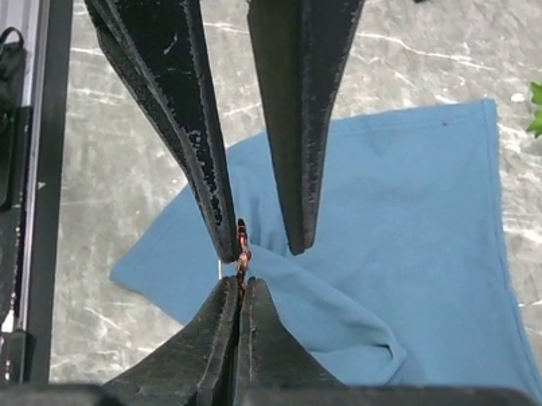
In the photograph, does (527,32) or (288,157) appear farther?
(527,32)

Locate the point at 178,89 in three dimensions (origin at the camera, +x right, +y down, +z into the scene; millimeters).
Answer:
(-20, -24, 113)

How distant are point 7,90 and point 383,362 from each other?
47.0cm

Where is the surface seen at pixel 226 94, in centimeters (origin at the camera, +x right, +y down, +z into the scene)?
(-4.4, -10.6, 52.2)

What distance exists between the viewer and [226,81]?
20.79 inches

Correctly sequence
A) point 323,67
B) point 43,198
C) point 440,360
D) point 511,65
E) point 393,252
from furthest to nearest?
point 43,198 > point 511,65 > point 393,252 > point 440,360 > point 323,67

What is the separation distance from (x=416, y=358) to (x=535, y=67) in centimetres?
28.0

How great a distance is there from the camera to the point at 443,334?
40.2 centimetres

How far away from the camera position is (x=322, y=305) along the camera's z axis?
40.0cm

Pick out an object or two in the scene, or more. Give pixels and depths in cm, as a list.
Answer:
- brooch (244, 246): 15.0 cm

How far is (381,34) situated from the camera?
518 millimetres

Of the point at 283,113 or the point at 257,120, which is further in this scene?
the point at 257,120

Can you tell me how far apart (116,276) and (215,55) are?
242 mm

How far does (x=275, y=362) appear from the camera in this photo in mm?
86

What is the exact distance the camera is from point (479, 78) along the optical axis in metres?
0.48

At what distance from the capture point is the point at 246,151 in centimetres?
48.7

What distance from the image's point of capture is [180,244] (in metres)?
0.47

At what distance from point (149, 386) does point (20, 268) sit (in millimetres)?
471
